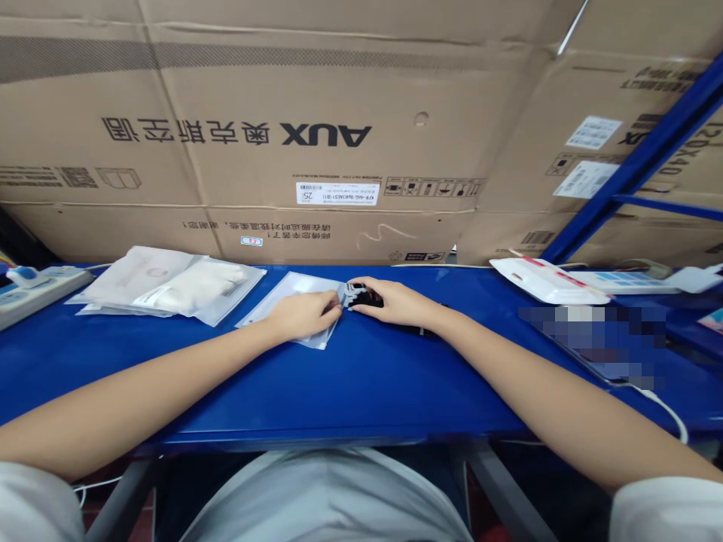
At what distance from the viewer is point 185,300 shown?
1.112 feet

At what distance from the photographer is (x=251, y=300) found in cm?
40.4

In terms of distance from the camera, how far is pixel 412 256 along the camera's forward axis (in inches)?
22.95

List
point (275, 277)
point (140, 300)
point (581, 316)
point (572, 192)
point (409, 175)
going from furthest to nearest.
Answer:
point (581, 316) > point (572, 192) > point (275, 277) > point (409, 175) > point (140, 300)

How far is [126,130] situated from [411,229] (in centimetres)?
51.2

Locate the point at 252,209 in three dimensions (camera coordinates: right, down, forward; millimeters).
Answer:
(-206, -153, 429)

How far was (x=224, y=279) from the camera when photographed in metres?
0.412

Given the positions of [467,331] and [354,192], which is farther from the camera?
[354,192]

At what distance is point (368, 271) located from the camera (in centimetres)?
61.4

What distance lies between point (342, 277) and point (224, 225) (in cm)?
30.6

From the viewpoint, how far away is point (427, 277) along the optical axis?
0.629 m

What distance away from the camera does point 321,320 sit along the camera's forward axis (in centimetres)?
35.0

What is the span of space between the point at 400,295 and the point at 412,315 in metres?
0.040

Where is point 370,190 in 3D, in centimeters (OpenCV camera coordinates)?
(1.3, -18.7, 43.1)

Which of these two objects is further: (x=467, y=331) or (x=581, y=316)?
(x=581, y=316)

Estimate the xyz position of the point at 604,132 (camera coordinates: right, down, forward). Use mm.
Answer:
(382, -293, 448)

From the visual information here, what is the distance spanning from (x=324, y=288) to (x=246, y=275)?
0.517ft

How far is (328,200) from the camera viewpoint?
0.432 metres

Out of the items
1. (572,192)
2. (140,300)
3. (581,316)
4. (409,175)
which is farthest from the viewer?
(581,316)

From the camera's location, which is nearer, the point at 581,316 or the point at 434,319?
the point at 434,319

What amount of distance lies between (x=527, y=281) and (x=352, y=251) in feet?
1.153

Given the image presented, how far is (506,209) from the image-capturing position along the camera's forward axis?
52.7 cm

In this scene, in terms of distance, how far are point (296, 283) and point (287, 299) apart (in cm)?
11.5
